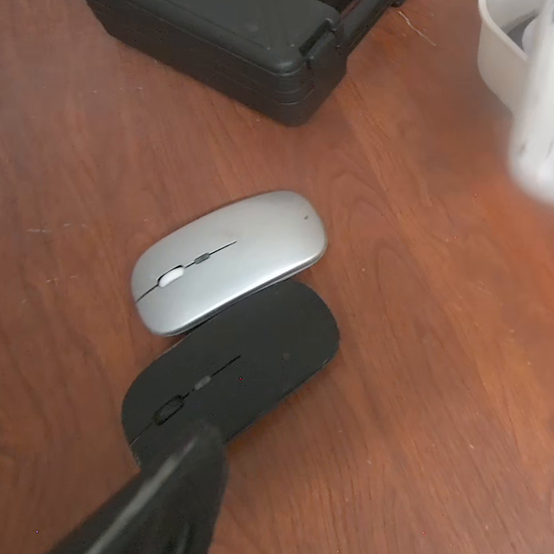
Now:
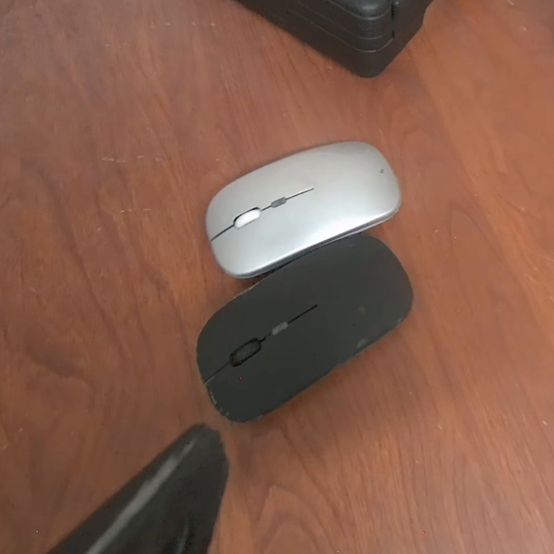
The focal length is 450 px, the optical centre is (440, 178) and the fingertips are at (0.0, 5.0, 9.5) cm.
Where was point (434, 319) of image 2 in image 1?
[362, 356]
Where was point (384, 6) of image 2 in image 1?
[299, 61]
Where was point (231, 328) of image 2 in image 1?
[154, 387]
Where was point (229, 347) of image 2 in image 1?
[153, 406]
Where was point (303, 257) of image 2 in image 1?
[229, 309]
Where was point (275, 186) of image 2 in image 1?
[200, 242]
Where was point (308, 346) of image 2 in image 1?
[232, 397]
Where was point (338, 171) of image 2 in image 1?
[262, 221]
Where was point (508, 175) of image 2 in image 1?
[433, 209]
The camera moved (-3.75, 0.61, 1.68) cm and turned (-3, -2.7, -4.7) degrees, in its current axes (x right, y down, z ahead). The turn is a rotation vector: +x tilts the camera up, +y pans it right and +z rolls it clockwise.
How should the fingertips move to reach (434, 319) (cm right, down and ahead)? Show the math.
Same point in image 1: (362, 356)
Lens distortion: small
Corrected for the turn = (362, 356) rotated by (3, 2.7, 4.7) degrees = (372, 322)
Shift in x = 372 − 434 = -62 px
Pixels from centre = 372 − 440 = -68 px
Depth = (focal length × move right − pixels from centre × move ahead) / shift = (450 × (-3.75) − (-68) × 1.68) / (-62) = (-1687.5 − (-114.24)) / (-62) = -1573.26 / (-62) = 25.4 cm
Right of the camera ≈ -0.3 cm
Down from the camera ≈ 7.5 cm
Offset = (right, down, depth) − fingertips = (-0.3, 7.5, 25.4) − (0.0, 5.0, 9.5) = (-0.3, 2.5, 15.9) cm
Between the fingers? no
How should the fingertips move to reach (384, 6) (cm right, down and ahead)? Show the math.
Same point in image 1: (299, 61)
Lens distortion: small
Corrected for the turn = (299, 61) rotated by (3, 2.7, 4.7) degrees = (331, 27)
Shift in x = 331 − 384 = -53 px
Pixels from centre = 331 − 440 = -109 px
Depth = (focal length × move right − pixels from centre × move ahead) / shift = (450 × (-3.75) − (-109) × 1.68) / (-53) = (-1687.5 − (-183.12)) / (-53) = -1504.38 / (-53) = 28.4 cm
Right of the camera ≈ -3.5 cm
Down from the camera ≈ -10.3 cm
Offset = (right, down, depth) − fingertips = (-3.5, -10.3, 28.4) − (0.0, 5.0, 9.5) = (-3.5, -15.3, 18.9) cm
Between the fingers? no
